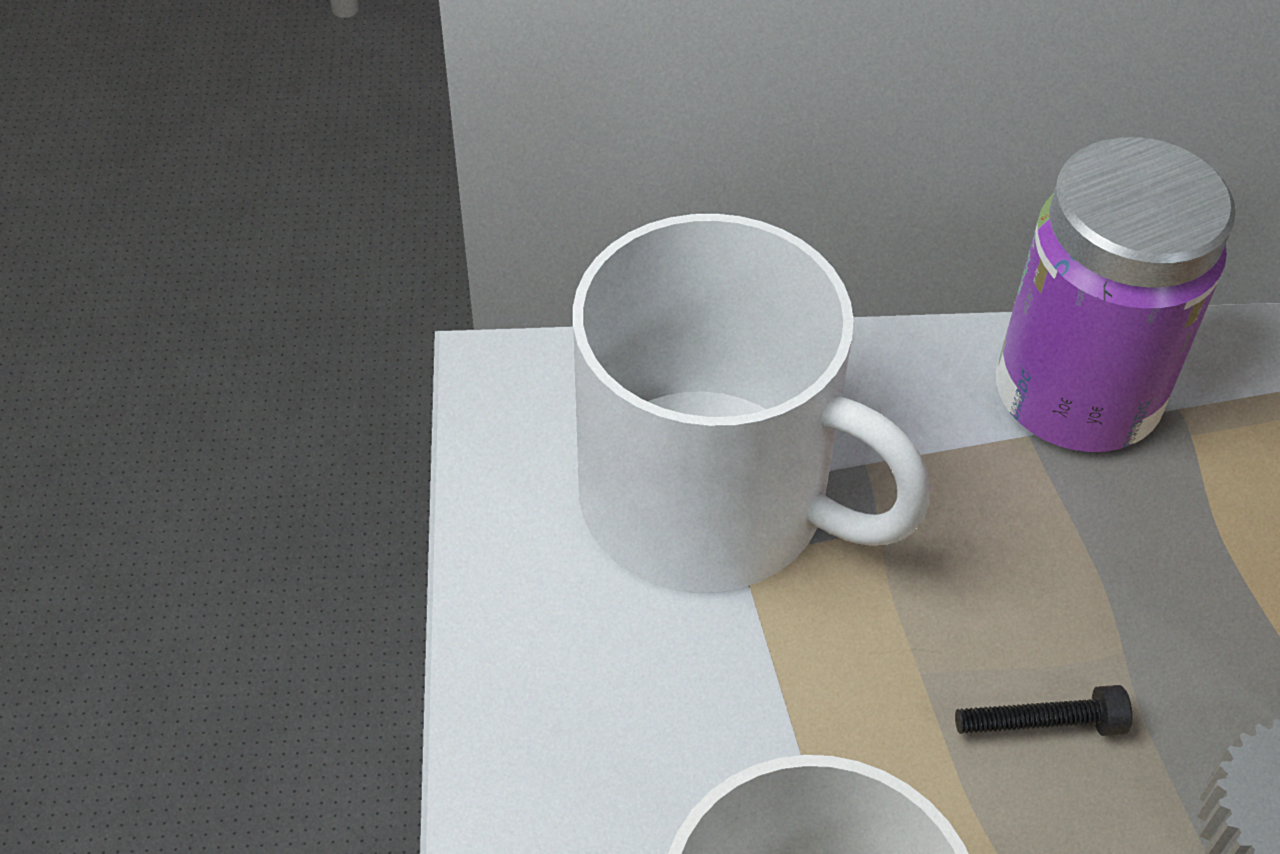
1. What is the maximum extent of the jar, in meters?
0.109 m.
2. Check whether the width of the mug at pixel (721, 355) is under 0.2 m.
Yes.
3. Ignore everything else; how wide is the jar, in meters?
0.059 m.
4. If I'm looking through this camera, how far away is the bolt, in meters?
0.514 m.
